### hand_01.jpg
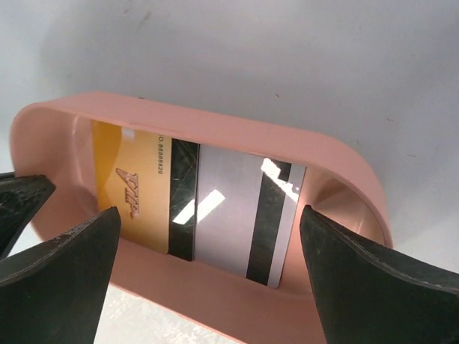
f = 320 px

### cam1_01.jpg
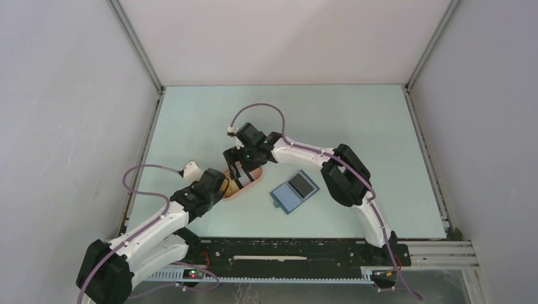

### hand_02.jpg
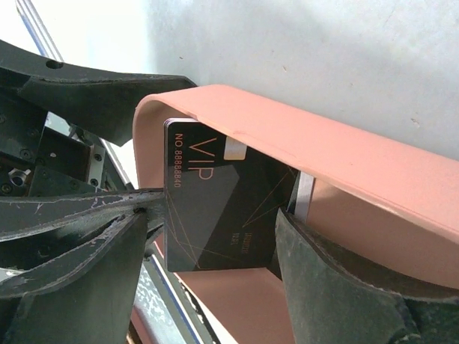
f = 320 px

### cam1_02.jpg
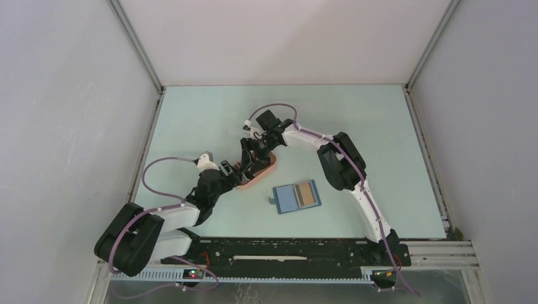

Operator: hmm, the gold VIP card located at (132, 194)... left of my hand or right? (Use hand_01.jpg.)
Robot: left
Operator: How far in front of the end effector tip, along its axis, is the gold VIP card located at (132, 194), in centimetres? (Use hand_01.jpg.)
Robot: 3.2 cm
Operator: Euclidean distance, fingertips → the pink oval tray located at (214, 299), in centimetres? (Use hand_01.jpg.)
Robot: 5.8 cm
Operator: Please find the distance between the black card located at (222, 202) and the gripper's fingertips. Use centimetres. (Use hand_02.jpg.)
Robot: 1.2 cm
